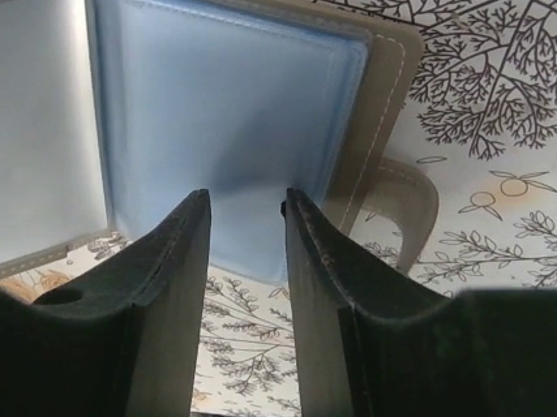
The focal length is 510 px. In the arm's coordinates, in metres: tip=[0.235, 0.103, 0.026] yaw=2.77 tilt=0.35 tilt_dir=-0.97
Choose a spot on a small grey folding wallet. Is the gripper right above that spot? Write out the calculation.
Small grey folding wallet: pixel (34, 107)
Spot straight below the gripper: (250, 192)
Offset right in the picture ≈ -0.054 m
Offset up in the picture ≈ 0.031 m
Picture right, in the arm's axes = (cos(yaw), sin(yaw)) = (cos(2.77), sin(2.77)) = (-0.932, 0.363)
Picture up, in the arm's axes = (-sin(yaw), cos(yaw)) = (-0.363, -0.932)
Move = offset right * picture right + offset up * picture up = -0.054 * (-0.932, 0.363) + 0.031 * (-0.363, -0.932) = (0.039, -0.048) m
Target = tip + move = (0.235, 0.103) + (0.039, -0.048) = (0.274, 0.055) m
Distance to move = sqrt(0.039^2 + (-0.048)^2) = 0.062 m
Lined up (within 0.02 m)? 0.062 >= 0.02, so no
